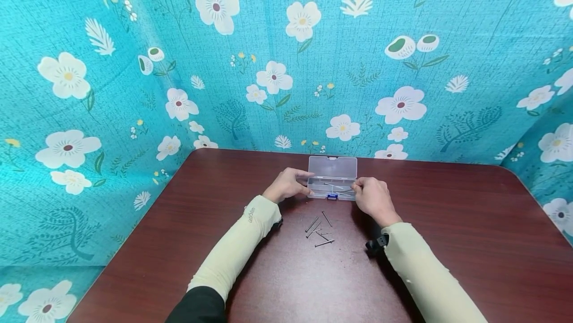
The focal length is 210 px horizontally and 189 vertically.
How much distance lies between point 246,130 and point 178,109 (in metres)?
0.219

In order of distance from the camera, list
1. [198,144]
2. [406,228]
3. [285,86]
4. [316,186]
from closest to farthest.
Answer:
[406,228], [285,86], [316,186], [198,144]

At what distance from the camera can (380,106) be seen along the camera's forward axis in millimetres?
544

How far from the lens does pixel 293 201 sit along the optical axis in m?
0.584

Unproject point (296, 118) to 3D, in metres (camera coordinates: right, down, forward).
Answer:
(0.042, -0.137, 0.609)

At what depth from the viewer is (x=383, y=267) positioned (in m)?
0.444

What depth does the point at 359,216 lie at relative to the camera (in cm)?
52.8

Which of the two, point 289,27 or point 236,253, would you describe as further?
point 289,27

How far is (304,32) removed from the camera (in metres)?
0.439

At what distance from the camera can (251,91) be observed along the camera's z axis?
0.567m

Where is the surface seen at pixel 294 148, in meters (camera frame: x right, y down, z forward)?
(0.040, -0.048, 0.710)

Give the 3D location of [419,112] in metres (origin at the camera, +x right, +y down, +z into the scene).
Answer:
(0.349, -0.137, 0.537)

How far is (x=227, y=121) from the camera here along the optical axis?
0.669 m

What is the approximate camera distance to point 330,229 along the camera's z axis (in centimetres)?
51.4

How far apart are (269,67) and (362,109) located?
266mm

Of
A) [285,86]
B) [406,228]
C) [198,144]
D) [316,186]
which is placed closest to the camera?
[406,228]

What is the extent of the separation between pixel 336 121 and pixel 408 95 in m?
0.182

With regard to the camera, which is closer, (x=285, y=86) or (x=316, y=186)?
(x=285, y=86)

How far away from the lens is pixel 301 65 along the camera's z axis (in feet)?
1.609

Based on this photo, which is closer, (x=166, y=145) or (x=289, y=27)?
(x=289, y=27)

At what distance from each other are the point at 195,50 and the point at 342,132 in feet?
1.481

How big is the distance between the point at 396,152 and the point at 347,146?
0.497 feet

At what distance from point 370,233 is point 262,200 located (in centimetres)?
27.1
